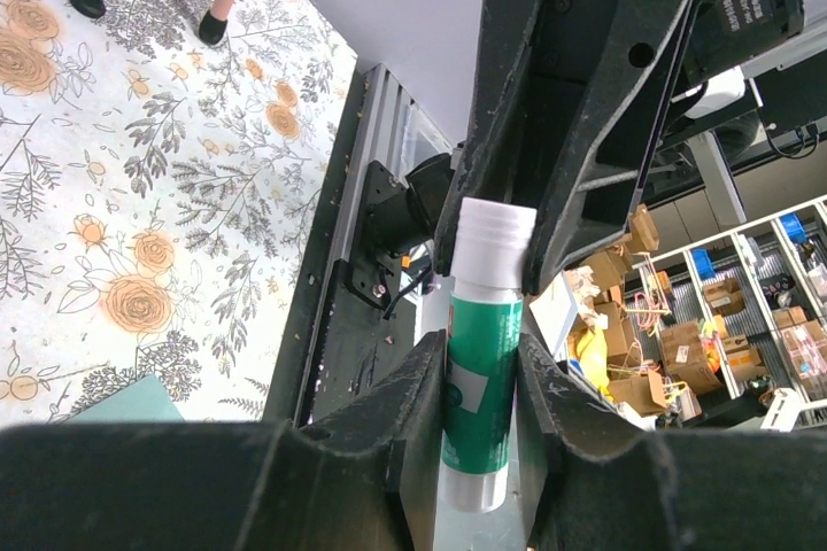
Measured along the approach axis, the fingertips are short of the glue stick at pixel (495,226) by 0.6 centimeters.
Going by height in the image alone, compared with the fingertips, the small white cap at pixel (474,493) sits lower.
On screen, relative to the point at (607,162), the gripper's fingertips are lower.
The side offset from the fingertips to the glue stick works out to 0.5 centimeters right.
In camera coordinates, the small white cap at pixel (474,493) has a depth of 12.8 centimeters.
